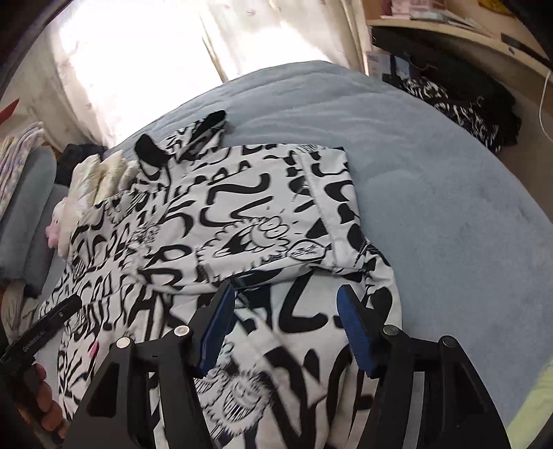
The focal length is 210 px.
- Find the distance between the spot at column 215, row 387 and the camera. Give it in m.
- Maybe 0.190 meters.
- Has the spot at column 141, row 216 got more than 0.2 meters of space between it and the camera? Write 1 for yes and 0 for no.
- 1
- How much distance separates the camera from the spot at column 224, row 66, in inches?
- That's 43.9 inches.
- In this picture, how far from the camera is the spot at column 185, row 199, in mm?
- Close to 423 millimeters.
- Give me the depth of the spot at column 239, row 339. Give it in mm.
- 231 millimeters.
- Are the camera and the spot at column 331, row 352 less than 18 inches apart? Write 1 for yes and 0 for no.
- 1
